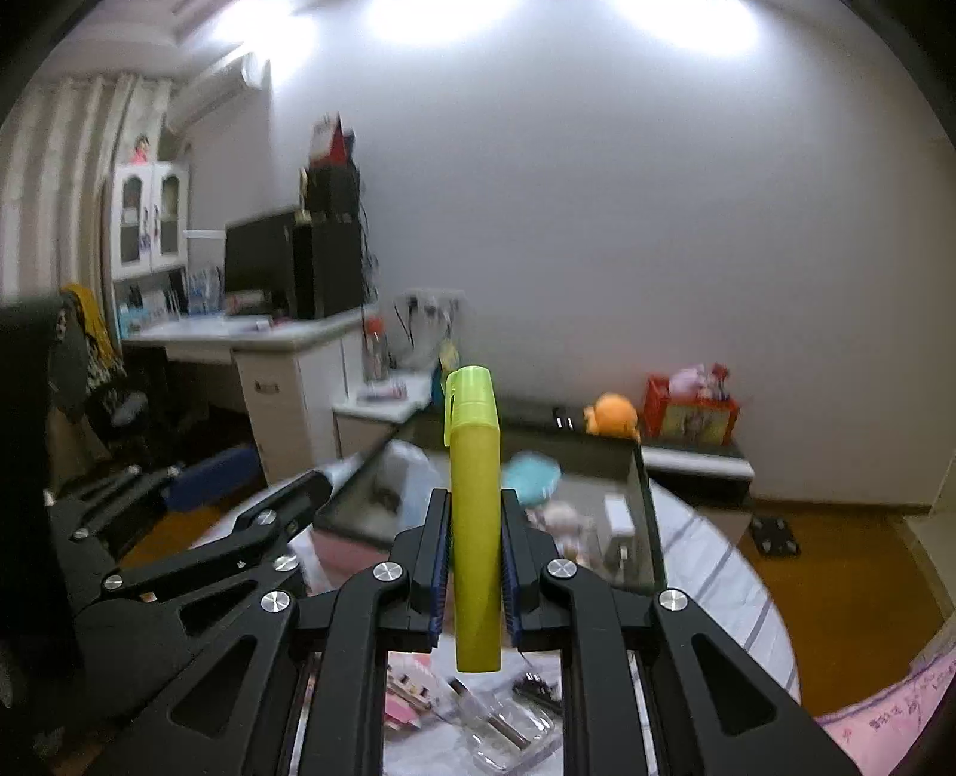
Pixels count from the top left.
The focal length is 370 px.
**What width must the gripper clear to close on the yellow highlighter @ (472, 434) in millimeters? Format: JSON**
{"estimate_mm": 13}

**Can you tell me whether the orange crate @ (692, 421) or the yellow highlighter @ (472, 434) is closer to the camera? Format: JSON**
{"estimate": "yellow highlighter"}

